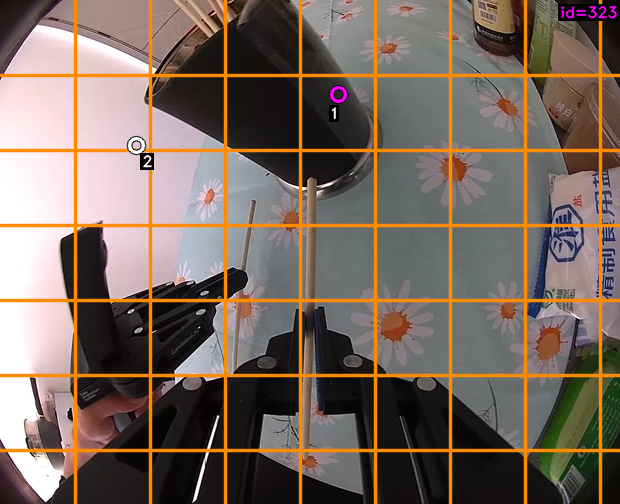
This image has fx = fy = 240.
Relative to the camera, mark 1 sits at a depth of 12.7 centimeters.
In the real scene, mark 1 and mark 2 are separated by 144.8 centimeters, point to point.
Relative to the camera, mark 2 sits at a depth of 100.4 centimeters.
